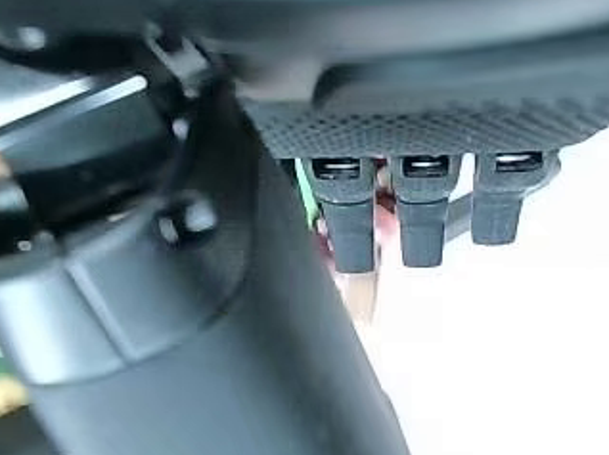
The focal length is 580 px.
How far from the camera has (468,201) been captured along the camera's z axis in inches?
10.12

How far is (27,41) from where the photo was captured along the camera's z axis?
61 mm

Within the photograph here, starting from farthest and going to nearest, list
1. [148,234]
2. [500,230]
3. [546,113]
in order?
[500,230], [546,113], [148,234]

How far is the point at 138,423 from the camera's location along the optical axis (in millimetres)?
62

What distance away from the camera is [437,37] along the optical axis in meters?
0.061

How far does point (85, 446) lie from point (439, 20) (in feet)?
0.194

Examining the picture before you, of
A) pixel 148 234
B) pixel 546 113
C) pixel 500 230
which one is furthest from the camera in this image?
pixel 500 230

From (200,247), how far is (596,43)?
4.7 cm

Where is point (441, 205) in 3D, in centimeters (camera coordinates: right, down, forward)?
(4.1, -0.7, 17.3)

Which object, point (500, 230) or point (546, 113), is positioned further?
point (500, 230)

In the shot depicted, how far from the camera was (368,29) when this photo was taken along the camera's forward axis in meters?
0.060

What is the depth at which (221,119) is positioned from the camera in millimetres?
64

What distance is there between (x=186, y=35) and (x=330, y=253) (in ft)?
0.414

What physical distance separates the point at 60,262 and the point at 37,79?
0.018 metres

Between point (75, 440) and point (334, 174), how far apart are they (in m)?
0.094

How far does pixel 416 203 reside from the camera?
17.1 centimetres

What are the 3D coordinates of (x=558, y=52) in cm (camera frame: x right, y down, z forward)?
(2.7, -1.9, 6.4)

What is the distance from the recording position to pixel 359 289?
0.896 feet

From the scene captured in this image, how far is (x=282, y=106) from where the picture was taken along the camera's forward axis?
7.9cm

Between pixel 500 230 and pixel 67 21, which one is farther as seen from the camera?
pixel 500 230

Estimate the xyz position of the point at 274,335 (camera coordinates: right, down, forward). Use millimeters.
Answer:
(-3, 12, 65)

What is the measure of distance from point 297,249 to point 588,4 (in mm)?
39
